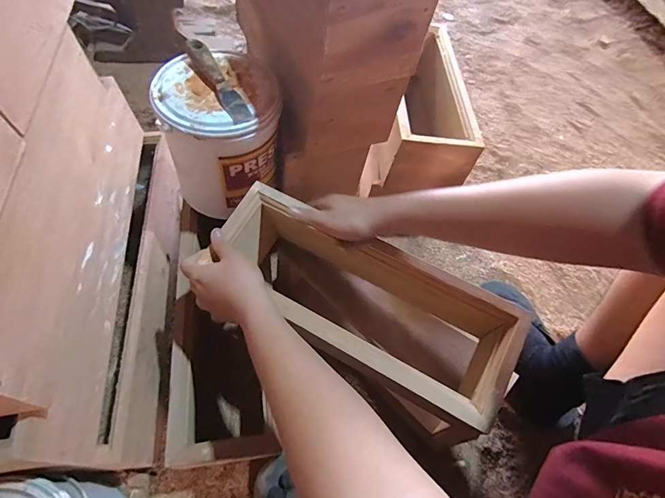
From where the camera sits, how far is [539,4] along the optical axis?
1.370 m

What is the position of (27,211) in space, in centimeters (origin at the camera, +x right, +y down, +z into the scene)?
(-30.9, -3.8, 38.9)

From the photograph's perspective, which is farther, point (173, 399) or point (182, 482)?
point (182, 482)

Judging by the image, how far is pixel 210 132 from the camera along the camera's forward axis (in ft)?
1.662

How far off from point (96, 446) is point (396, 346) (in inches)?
16.34

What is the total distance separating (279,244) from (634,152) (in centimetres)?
99.8

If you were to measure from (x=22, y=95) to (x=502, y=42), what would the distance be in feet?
4.363

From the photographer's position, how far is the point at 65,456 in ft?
1.386

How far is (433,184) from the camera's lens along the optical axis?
0.717 metres

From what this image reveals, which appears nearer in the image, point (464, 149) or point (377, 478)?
point (377, 478)

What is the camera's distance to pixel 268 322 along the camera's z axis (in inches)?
15.92

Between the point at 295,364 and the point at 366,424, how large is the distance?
83 millimetres

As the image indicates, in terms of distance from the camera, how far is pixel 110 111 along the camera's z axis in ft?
2.071

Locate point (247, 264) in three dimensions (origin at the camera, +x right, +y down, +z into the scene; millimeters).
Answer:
(-102, 18, 463)

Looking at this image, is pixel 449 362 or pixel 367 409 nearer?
pixel 367 409

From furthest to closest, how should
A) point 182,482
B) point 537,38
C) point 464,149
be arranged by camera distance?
point 537,38, point 464,149, point 182,482

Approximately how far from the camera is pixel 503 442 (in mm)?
655

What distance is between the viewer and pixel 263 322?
0.401 m

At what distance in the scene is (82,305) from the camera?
0.486 m

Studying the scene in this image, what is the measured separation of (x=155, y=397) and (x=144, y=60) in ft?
2.864

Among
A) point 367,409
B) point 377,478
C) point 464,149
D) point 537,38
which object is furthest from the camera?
point 537,38

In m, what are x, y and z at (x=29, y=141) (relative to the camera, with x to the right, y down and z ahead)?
(-0.322, -0.114, 0.408)

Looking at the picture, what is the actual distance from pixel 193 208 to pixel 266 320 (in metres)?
0.355
